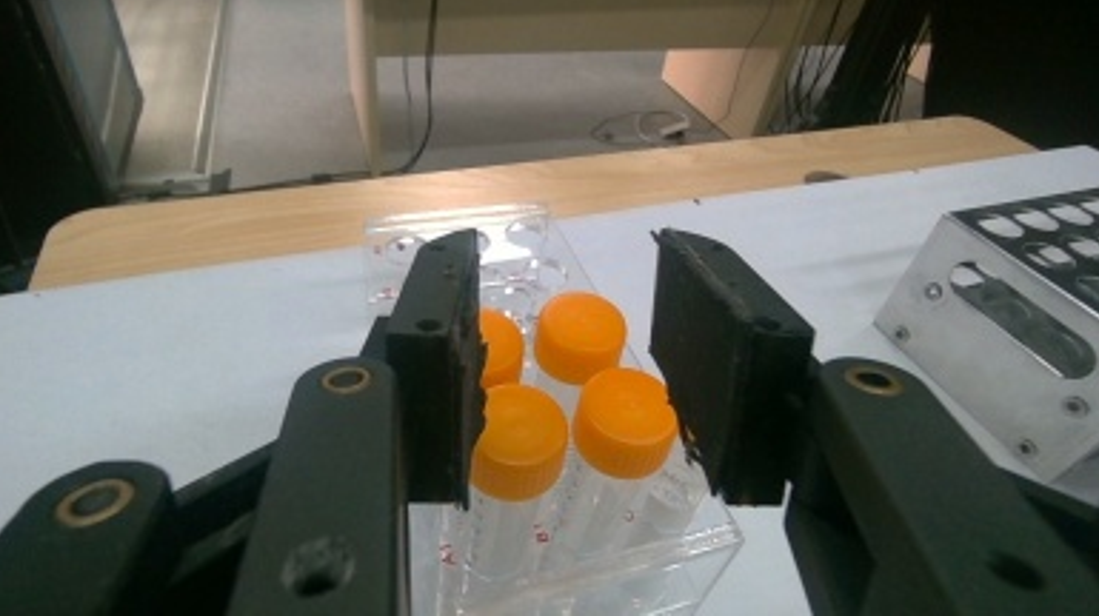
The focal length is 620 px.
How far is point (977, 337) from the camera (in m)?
0.281
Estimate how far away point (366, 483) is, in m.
0.057
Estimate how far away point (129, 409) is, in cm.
25.7
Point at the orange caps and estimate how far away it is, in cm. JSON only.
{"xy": [629, 417], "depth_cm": 12.3}
